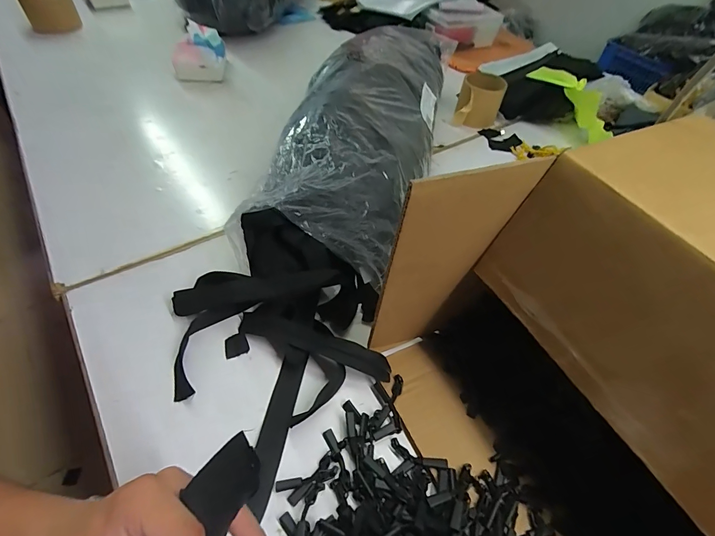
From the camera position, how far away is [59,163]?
2.190 ft

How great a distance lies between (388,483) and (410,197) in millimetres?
255

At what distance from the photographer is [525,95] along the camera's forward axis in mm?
817

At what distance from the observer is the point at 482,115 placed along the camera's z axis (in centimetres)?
73.6

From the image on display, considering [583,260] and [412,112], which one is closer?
[583,260]

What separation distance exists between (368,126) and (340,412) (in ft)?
1.093

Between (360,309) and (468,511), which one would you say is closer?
(468,511)

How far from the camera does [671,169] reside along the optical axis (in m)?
0.260

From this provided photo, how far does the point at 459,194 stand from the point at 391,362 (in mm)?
230

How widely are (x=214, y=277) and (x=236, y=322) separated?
0.197ft

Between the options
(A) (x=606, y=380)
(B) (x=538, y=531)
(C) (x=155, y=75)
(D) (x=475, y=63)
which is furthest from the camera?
(D) (x=475, y=63)

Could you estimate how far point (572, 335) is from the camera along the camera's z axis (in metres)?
0.280

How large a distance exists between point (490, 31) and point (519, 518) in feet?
3.478

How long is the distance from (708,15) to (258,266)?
2.097 m

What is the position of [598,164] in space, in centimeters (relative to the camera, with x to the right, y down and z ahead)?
(16.6, -7.1, 25.6)

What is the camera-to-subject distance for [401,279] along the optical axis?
0.315 metres

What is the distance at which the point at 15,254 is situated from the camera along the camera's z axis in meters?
1.468

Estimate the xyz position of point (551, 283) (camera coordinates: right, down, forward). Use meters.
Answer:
(0.150, 0.012, 0.287)

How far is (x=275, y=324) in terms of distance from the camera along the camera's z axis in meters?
0.419

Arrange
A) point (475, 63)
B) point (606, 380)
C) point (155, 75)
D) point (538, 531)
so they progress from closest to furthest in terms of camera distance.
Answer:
point (606, 380), point (538, 531), point (155, 75), point (475, 63)

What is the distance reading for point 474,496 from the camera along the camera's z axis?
0.339m

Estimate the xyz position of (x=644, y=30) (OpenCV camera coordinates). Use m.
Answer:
(1.288, -1.063, 1.667)
